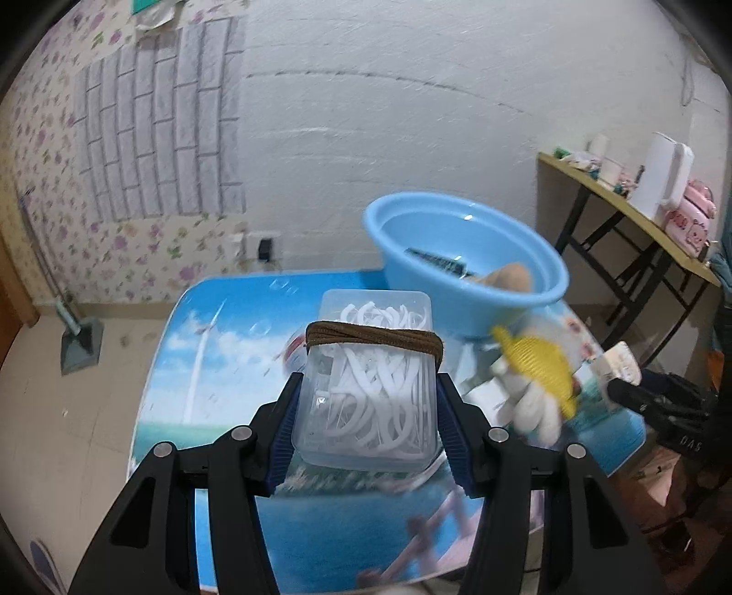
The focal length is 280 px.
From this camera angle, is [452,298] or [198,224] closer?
[452,298]

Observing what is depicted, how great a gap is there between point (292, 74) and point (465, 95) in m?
0.453

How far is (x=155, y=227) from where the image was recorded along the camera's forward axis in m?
0.701

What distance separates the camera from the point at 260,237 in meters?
0.803

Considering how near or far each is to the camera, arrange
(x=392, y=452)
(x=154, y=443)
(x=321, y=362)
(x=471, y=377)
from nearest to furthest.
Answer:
(x=392, y=452), (x=321, y=362), (x=154, y=443), (x=471, y=377)

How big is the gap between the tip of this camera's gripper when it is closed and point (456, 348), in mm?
150

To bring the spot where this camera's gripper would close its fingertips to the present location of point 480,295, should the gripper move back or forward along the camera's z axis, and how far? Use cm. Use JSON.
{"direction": "forward", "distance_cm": 8.7}

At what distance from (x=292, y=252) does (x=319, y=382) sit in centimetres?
81.2

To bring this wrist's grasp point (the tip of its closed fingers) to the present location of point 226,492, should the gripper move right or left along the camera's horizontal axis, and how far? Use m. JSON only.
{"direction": "left", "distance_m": 0.033}

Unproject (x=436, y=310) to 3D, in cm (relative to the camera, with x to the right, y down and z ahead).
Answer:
(6.9, 0.4, 27.8)

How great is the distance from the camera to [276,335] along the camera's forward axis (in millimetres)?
284

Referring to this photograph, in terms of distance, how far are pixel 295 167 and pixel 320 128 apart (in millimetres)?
126

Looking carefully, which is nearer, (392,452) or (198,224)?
(392,452)

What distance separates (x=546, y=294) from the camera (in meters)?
0.226

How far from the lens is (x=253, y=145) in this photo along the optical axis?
24.04 inches

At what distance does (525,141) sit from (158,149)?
43.14 inches

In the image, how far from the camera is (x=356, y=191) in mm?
748

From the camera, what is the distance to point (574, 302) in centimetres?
123.2

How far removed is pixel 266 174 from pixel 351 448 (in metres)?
0.766

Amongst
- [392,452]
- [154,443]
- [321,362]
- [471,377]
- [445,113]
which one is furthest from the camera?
[445,113]

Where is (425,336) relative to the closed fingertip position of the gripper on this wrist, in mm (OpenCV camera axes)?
(23, -23, -23)

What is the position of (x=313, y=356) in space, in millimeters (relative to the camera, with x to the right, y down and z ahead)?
(-21, 20, 109)

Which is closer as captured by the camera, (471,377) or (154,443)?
(154,443)

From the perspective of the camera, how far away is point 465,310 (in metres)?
0.258

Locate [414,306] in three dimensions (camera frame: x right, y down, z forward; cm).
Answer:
(2.1, 0.0, 12.7)

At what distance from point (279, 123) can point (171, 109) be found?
1.081ft

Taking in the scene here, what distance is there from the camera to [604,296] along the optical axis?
4.044 feet
